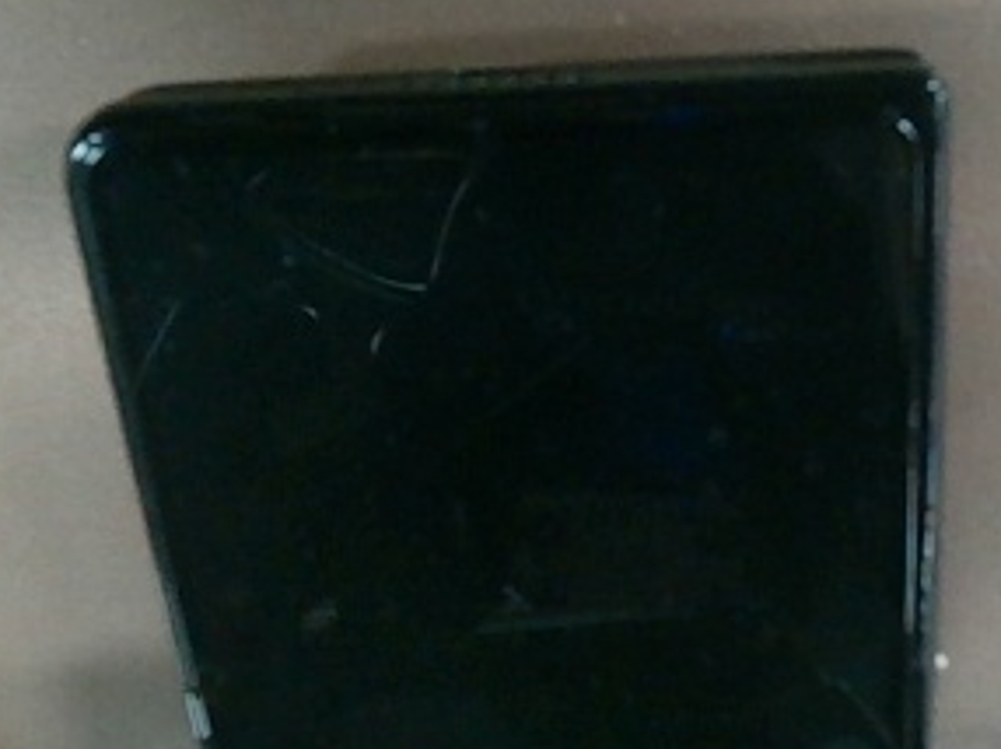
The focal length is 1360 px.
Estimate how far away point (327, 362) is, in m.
0.12
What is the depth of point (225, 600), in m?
0.12
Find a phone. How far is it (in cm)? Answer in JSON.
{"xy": [526, 376], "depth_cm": 11.5}
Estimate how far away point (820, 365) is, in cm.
11.5
